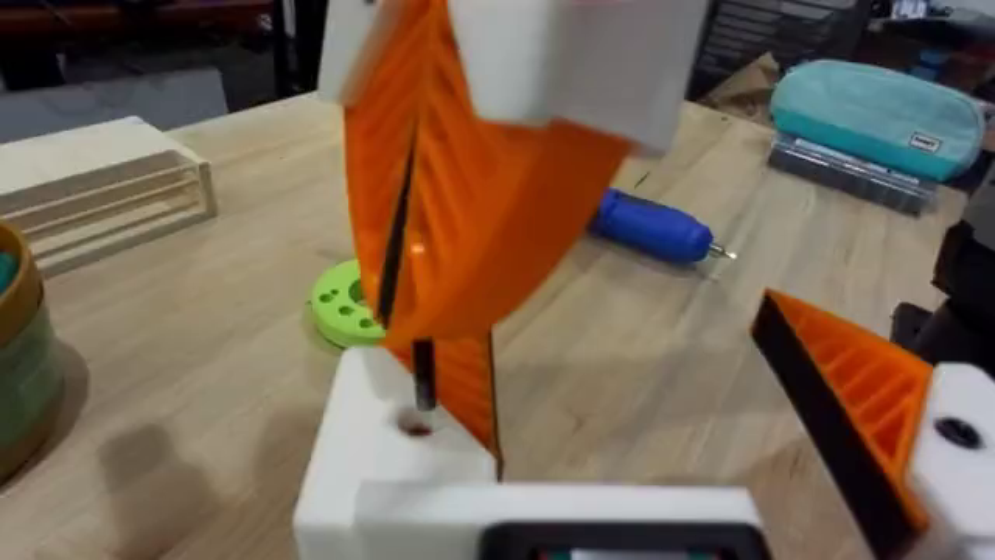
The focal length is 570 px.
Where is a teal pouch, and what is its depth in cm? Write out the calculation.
Position in the image: (858, 108)
Opposite edges: (865, 158), (892, 72)
Size in pixels = sqrt((892 - 865)^2 + (158 - 72)^2) = 90 px
Actual size ≈ 12.3 cm
Depth = focal length * actual size / size in pixels = 570 * 12.3 / 90 = 77.9 cm
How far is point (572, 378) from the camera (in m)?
0.395
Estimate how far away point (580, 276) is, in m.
0.493
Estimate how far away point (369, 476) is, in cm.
11.2
